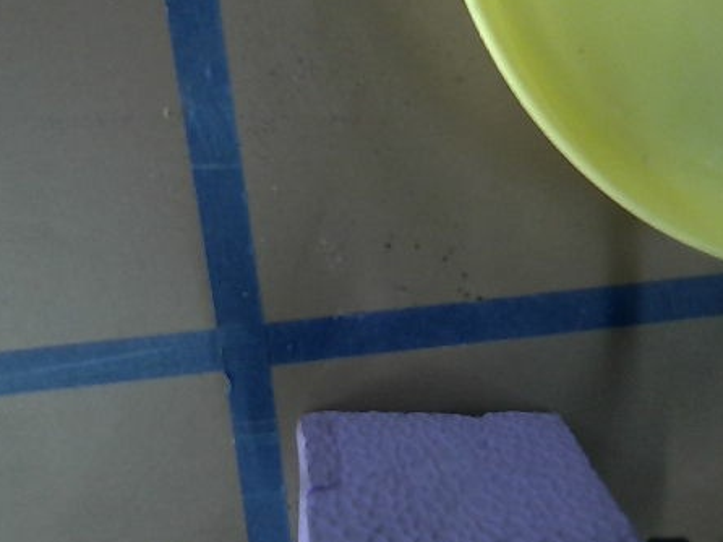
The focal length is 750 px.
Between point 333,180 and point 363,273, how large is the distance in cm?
2.1

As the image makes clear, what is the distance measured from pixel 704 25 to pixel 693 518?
119 mm

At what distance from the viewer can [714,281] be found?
0.170 metres

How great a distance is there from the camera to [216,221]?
15.6cm

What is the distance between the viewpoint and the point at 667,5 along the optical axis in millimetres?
148

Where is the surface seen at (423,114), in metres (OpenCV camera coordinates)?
(0.013, -0.032, 0.153)

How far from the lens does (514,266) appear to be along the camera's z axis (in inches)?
6.49

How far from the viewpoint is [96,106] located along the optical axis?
0.483 feet

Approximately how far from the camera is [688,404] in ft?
0.587

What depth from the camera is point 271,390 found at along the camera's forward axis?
168 millimetres

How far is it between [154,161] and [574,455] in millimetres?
106

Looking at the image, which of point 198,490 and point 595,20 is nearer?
point 595,20

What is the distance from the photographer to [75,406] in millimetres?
165

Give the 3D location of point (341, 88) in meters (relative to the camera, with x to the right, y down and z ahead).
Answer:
(-0.004, -0.036, 0.150)

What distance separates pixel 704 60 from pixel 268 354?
109mm

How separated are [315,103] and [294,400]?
0.066 meters

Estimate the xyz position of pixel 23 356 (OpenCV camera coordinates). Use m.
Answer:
(-0.073, 0.018, 0.161)

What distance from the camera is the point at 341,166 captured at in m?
0.155

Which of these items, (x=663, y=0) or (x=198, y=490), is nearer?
(x=663, y=0)

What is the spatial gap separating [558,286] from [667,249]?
25 mm

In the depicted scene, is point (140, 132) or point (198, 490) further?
point (198, 490)
